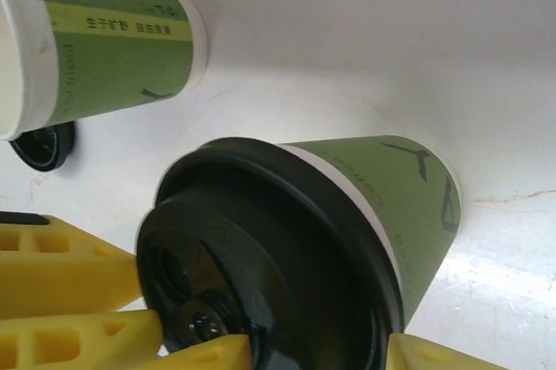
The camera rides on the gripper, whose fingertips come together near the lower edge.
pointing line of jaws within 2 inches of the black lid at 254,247 yep
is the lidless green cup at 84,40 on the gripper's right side nope
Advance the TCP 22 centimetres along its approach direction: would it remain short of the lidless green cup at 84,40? nope
